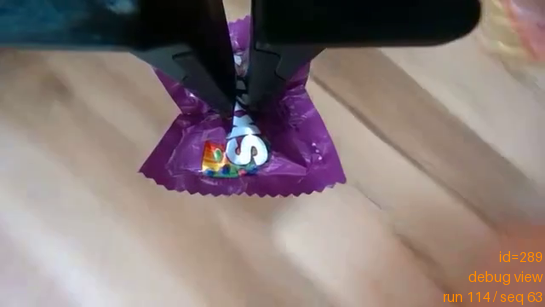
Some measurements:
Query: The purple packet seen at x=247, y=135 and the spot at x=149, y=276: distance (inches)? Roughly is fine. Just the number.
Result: 4
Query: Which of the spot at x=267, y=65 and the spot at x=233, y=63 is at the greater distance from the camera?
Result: spot at x=233, y=63
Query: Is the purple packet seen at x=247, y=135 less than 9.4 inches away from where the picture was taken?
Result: yes
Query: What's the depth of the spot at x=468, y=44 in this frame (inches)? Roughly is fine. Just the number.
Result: 7
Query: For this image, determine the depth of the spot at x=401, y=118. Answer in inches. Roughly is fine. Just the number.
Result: 6
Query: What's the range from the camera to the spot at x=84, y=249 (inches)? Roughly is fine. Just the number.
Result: 6
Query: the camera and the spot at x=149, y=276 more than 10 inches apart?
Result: no
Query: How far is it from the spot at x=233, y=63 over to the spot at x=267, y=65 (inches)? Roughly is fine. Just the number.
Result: 1
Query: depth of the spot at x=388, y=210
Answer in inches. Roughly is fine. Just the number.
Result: 6
